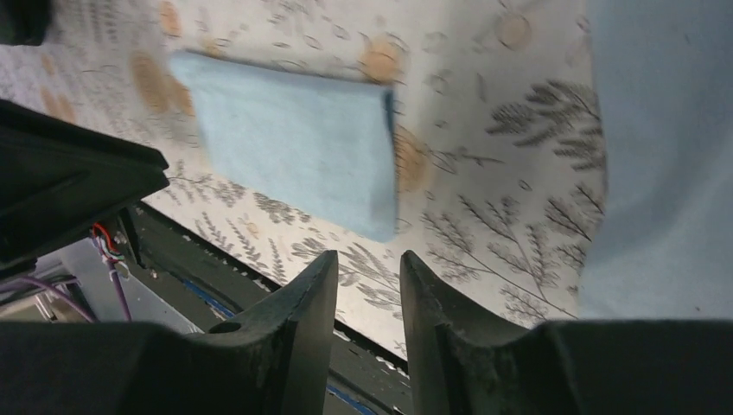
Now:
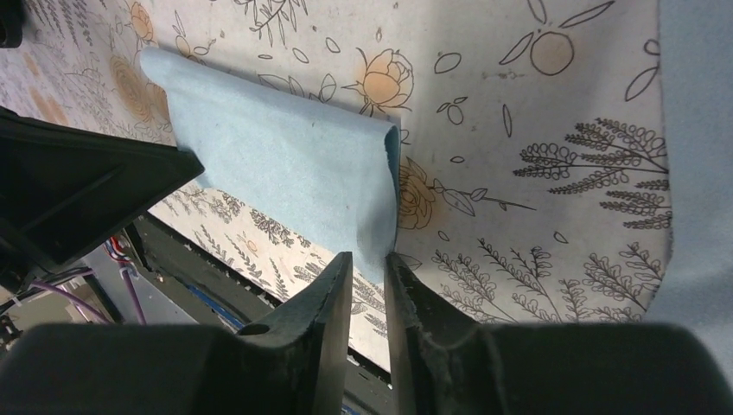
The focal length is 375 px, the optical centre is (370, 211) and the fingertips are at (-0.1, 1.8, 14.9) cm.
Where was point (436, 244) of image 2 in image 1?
[423, 204]
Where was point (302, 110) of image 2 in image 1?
[312, 83]
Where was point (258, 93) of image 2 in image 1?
[273, 75]
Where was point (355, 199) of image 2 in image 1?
[357, 166]
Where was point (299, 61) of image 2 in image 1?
[311, 47]
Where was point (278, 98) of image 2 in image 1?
[291, 77]
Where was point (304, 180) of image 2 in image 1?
[311, 154]
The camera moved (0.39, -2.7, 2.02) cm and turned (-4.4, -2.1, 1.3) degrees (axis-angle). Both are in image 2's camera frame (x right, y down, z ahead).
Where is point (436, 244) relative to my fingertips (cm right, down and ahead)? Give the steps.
In image 1: (423, 204)
Lens distortion: small
Without the rotation = (423, 204) rotated by (4.4, 2.1, -1.3) degrees = (437, 174)
Disparity in y = 174 - 244 = -70 px
Pixels from centre = 174 - 211 = -37 px
Depth = (focal length * move down - pixels from centre * move ahead) / disparity = (375 * (-2.7) - (-37) * 2.02) / (-70) = (-1012.5 - (-74.74)) / (-70) = -937.76 / (-70) = 13.4 cm
Right of the camera = (x - centre x) * depth / focal length = (436 - 370) * 13.4 / 375 = 2.4 cm
Down from the camera = (y - centre y) * depth / focal length = (244 - 211) * 13.4 / 375 = 1.2 cm
Offset = (right, down, depth) - fingertips = (2.4, 1.2, 13.4) - (-0.1, 1.8, 14.9) = (2.5, -0.6, -1.5) cm
Is that point where the fingertips would close? maybe
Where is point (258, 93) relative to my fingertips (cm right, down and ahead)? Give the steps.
In image 1: (273, 75)
Lens distortion: small
Without the rotation = (273, 75) rotated by (4.4, 2.1, -1.3) degrees = (281, 45)
Disparity in y = 45 - 93 = -48 px
Pixels from centre = 45 - 211 = -166 px
Depth = (focal length * move down - pixels from centre * move ahead) / disparity = (375 * (-2.7) - (-166) * 2.02) / (-48) = (-1012.5 - (-335.32)) / (-48) = -677.18 / (-48) = 14.1 cm
Right of the camera = (x - centre x) * depth / focal length = (258 - 370) * 14.1 / 375 = -4.2 cm
Down from the camera = (y - centre y) * depth / focal length = (93 - 211) * 14.1 / 375 = -4.4 cm
Offset = (right, down, depth) - fingertips = (-4.2, -4.4, 14.1) - (-0.1, 1.8, 14.9) = (-4.1, -6.2, -0.8) cm
Is that point where the fingertips would close? no
